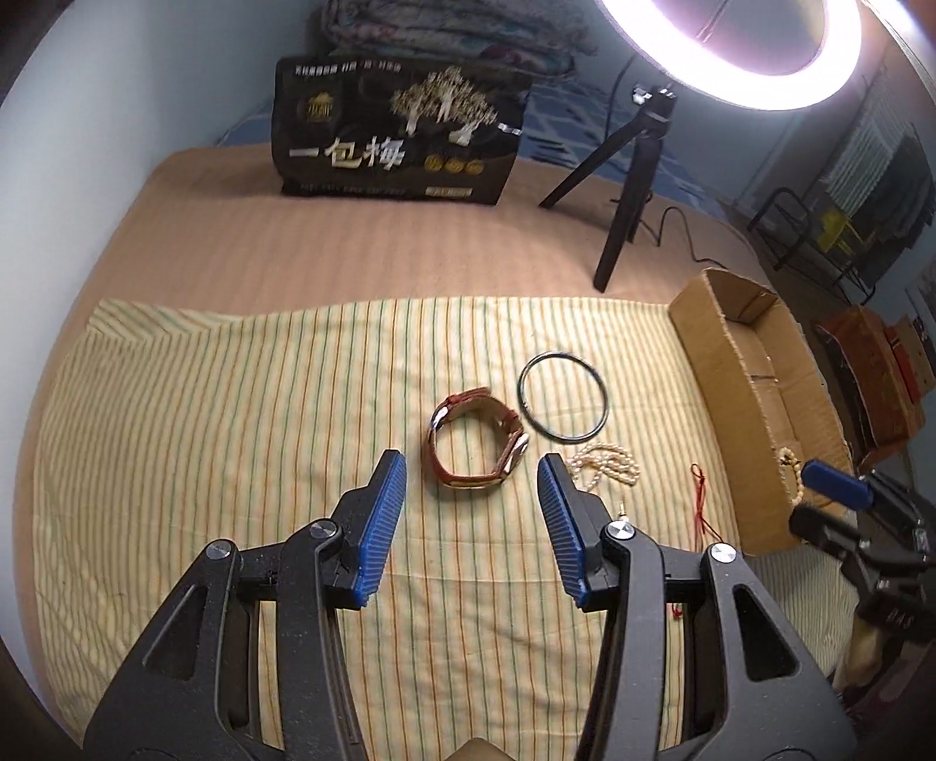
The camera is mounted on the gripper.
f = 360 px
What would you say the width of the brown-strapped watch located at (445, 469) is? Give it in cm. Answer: About 6.0 centimeters, judging by the image.
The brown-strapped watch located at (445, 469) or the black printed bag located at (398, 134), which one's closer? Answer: That would be the brown-strapped watch.
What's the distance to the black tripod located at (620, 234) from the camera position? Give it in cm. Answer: Around 29.6 centimeters.
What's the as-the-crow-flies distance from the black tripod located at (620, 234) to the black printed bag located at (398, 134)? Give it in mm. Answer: approx 224 millimeters
